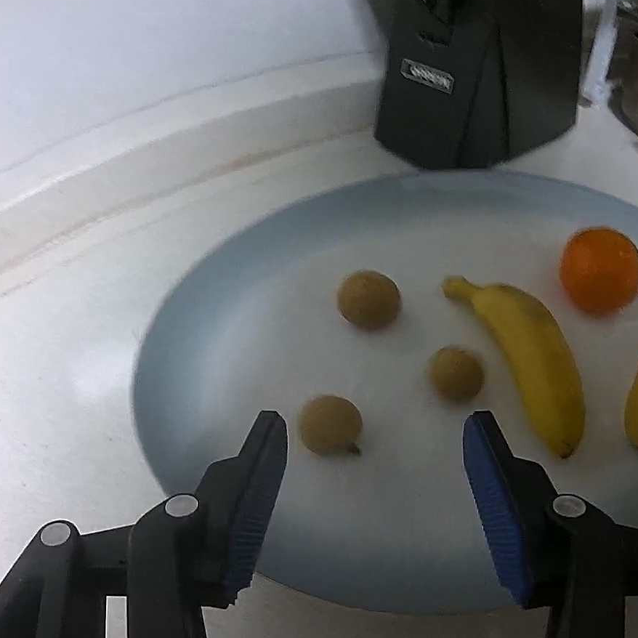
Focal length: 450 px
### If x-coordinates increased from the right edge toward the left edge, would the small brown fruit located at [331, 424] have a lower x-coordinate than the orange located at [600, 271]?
no

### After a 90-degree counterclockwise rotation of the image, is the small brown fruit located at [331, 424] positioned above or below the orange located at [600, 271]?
below

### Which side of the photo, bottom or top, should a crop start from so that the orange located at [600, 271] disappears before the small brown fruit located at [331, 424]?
top

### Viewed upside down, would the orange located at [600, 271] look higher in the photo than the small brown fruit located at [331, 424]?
no

